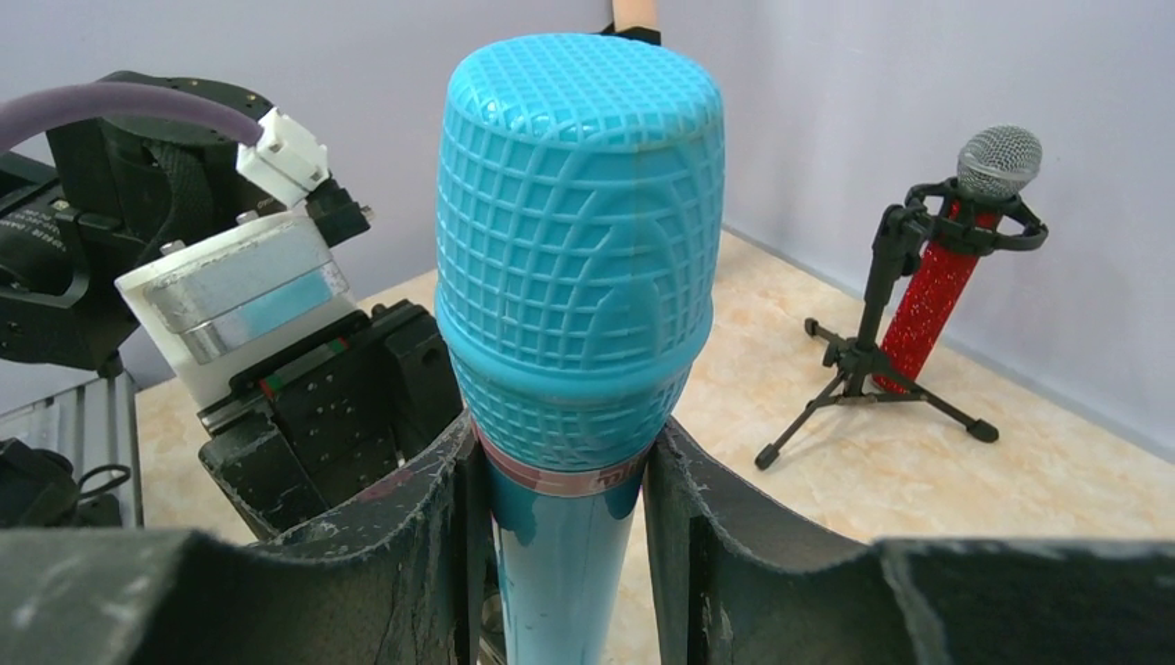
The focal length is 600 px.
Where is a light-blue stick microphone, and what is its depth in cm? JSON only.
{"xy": [581, 173], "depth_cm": 6.7}
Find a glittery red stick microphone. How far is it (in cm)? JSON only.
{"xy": [1001, 153], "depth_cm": 40.7}
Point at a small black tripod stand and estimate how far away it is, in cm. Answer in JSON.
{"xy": [854, 353], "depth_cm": 49.2}
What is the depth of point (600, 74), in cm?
7.6
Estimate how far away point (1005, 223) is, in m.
0.451
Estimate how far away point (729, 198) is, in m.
0.814
